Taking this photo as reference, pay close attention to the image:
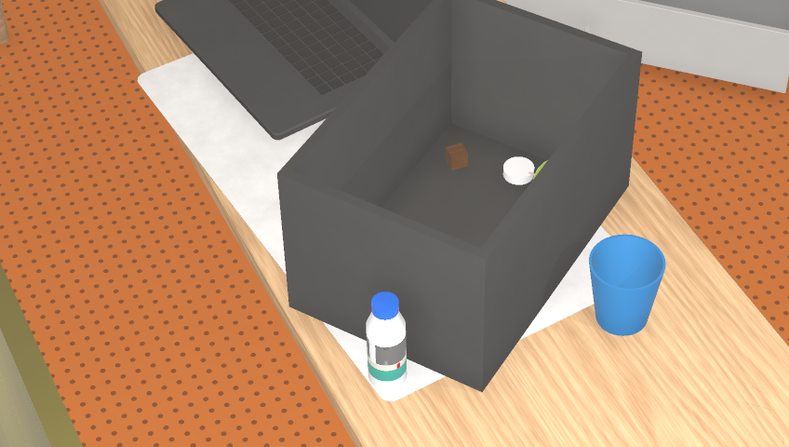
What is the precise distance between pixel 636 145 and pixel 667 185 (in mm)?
110

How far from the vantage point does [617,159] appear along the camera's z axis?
221.9cm

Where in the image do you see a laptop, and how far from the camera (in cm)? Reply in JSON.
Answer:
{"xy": [289, 50], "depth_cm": 247.9}

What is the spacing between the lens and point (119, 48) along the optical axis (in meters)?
3.455

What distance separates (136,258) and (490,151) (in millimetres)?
929

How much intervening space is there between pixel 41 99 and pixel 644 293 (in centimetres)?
161.6

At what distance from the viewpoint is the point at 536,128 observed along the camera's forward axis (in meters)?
2.310

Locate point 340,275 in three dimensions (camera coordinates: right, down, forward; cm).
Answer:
(-6.1, 5.8, 208.0)

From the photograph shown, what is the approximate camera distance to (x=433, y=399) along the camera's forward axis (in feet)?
6.814

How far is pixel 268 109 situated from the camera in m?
2.400

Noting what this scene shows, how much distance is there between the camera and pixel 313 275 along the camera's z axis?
210.9 cm

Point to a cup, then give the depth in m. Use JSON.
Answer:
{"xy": [625, 272], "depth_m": 2.151}

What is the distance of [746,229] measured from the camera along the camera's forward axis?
310.0 cm

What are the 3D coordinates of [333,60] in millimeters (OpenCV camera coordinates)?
(-81, -217, 2462)

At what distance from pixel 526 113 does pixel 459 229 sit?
0.174m

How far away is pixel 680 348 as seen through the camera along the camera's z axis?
2.122m

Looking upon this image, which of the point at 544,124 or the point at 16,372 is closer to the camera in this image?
the point at 16,372

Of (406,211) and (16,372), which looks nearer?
(16,372)

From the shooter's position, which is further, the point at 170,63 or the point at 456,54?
the point at 170,63
